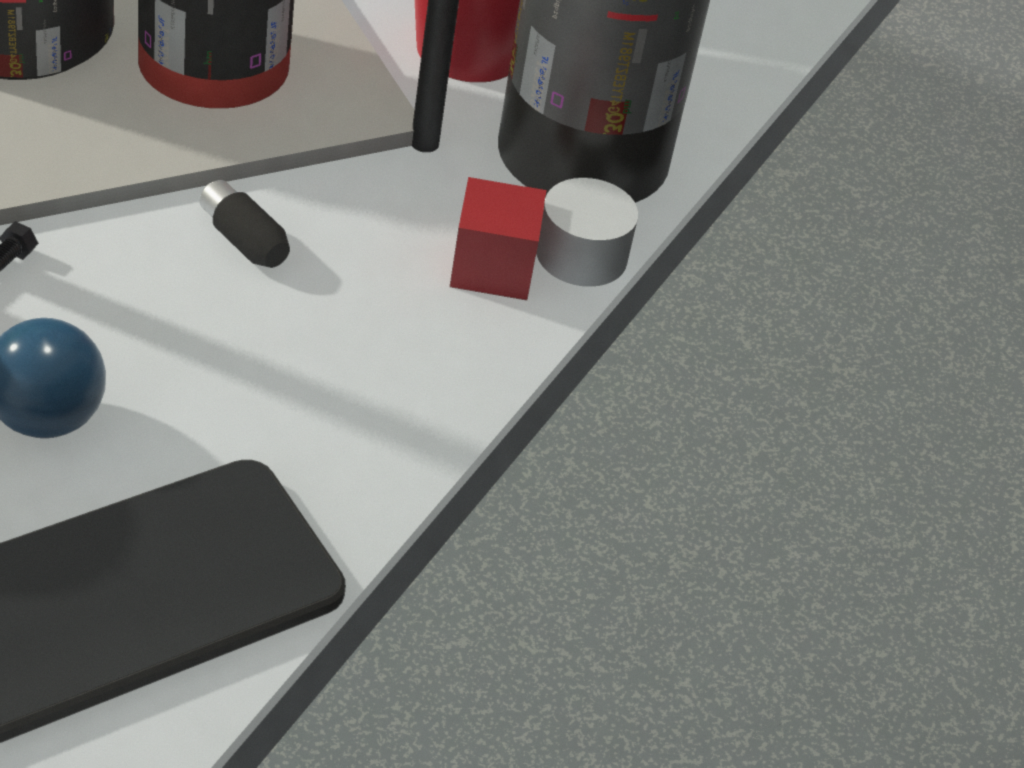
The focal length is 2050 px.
Operator: What distance is the cube at (x=497, y=238) from the camera at?
Options: 80.1 centimeters | 133.9 centimeters | 223.9 centimeters
Robot: 80.1 centimeters
Operator: Depth to the point at (x=130, y=473), please.
Options: 73.0 centimeters | 39.9 centimeters | 133.8 centimeters | 21.8 centimeters
Robot: 73.0 centimeters
Operator: From this vantage point, how far off is the ball at (x=49, y=378)?
Options: 32.9 centimeters | 70.7 centimeters
Robot: 70.7 centimeters
Operator: I want to know how far the cylinder at (x=586, y=232) is from the camera.
Options: 153.5 centimeters | 81.7 centimeters
Robot: 81.7 centimeters
